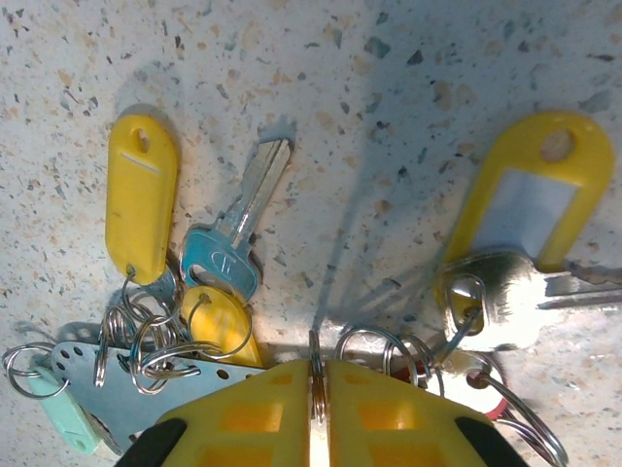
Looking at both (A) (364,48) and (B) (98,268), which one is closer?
(A) (364,48)

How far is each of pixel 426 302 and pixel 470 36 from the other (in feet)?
0.186

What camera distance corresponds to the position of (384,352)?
0.329 ft

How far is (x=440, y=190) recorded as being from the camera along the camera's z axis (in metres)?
0.080

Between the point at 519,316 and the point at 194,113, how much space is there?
3.42 inches

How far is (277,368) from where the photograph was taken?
0.084 m

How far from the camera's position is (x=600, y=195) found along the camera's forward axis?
0.228ft

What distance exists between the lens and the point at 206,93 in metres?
0.088

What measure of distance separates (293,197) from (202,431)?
5.3cm

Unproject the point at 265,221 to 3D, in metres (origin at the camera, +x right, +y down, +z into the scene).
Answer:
(-0.012, -0.004, 0.096)

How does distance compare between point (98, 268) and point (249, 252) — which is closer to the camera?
point (249, 252)

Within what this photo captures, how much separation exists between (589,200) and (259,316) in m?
0.083

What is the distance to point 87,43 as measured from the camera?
0.092m

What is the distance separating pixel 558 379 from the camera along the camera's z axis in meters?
0.089

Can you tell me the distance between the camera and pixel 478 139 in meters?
0.074

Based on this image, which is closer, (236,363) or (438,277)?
(438,277)

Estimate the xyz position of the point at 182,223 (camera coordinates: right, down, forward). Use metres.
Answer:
(-0.036, -0.004, 0.105)

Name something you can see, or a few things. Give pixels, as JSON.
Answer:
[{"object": "keyring", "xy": [316, 351]}]
